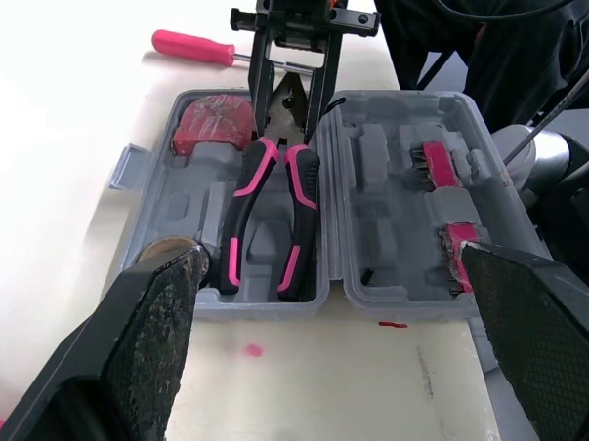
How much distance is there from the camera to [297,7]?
225 mm

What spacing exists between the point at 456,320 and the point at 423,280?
0.028 m

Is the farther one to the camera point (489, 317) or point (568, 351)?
point (489, 317)

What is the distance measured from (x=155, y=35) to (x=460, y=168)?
311 mm

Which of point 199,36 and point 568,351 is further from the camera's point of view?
point 199,36

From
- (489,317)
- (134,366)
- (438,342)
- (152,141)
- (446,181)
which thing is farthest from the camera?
(152,141)

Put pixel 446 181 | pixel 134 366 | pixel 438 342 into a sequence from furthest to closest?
pixel 446 181, pixel 438 342, pixel 134 366

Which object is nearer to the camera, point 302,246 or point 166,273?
point 166,273

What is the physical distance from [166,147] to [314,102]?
0.380 feet

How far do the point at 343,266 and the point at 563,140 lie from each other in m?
0.329

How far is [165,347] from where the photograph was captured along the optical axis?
0.075 meters

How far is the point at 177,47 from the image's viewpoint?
0.375 m

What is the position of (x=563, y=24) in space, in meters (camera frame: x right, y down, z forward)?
(0.442, -0.323, 0.624)

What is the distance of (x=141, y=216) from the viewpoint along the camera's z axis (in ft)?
0.804

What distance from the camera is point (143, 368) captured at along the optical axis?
0.065 metres

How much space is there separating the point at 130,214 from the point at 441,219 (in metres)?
0.203

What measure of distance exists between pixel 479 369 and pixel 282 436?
0.107 metres

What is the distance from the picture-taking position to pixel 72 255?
0.241 metres

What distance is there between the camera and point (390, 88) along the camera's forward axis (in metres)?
0.344

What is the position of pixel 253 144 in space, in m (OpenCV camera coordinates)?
(-0.026, -0.048, 0.242)

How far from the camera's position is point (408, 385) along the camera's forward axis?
0.196 m

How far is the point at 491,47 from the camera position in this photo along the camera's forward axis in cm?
72.8

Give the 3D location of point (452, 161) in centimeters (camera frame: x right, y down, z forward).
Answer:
(11.2, -4.2, 27.1)
